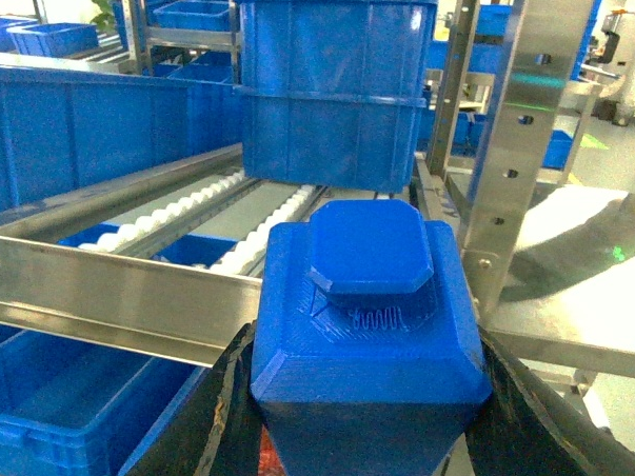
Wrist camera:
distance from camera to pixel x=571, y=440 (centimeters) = 6.3
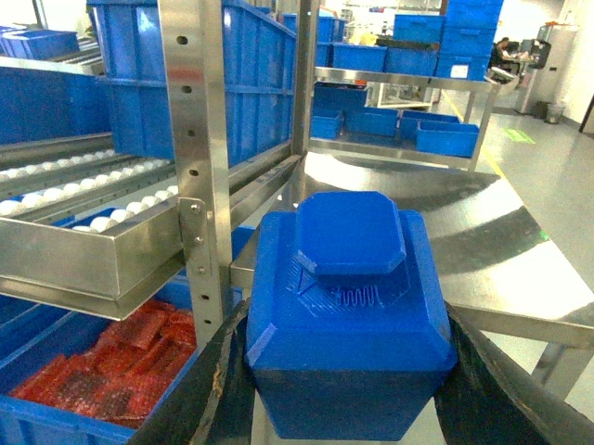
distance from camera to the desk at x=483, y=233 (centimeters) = 71.1
